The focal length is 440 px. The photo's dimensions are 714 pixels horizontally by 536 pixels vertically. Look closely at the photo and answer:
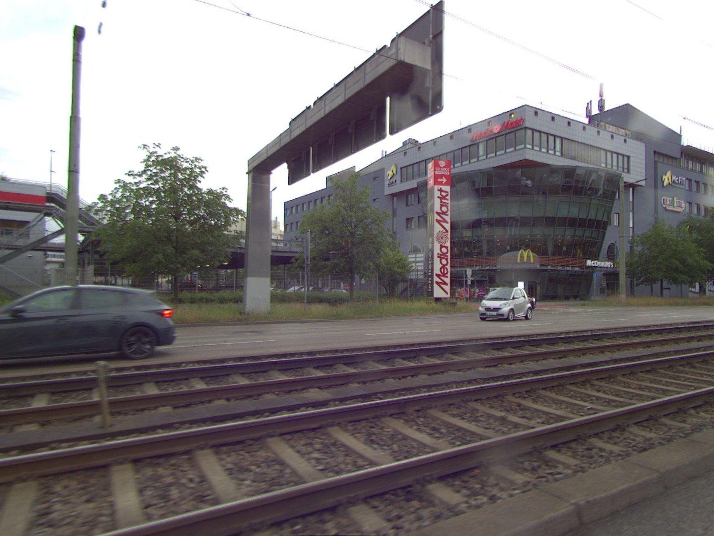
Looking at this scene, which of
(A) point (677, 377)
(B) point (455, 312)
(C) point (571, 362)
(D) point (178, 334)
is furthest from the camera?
(B) point (455, 312)

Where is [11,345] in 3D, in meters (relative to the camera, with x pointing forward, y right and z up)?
(7.24, -5.91, -1.27)

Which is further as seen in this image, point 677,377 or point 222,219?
point 222,219

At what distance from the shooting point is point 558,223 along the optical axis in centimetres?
5418

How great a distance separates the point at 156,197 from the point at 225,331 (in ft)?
37.4

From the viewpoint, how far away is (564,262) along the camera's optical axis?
5155 centimetres

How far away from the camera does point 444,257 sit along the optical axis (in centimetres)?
2996

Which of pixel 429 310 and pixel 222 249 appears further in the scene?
pixel 429 310

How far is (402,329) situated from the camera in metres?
13.3

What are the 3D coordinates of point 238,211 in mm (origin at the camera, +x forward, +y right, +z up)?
(22700, -6177, 2851)

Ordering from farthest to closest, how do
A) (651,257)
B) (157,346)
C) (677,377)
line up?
(651,257), (157,346), (677,377)

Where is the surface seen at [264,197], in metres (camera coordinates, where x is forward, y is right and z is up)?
(20.50, -4.36, 3.18)

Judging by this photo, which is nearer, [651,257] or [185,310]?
[185,310]

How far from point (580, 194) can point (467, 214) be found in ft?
43.4

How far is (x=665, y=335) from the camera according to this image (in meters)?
11.8

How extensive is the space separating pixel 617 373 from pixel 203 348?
25.8 ft

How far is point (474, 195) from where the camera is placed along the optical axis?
55.4m

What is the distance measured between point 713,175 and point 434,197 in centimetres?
7328

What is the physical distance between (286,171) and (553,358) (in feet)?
47.4

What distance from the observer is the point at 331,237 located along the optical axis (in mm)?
25091

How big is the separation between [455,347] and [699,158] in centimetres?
8799

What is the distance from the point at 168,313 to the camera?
8.77 meters

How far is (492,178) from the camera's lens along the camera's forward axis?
177 feet
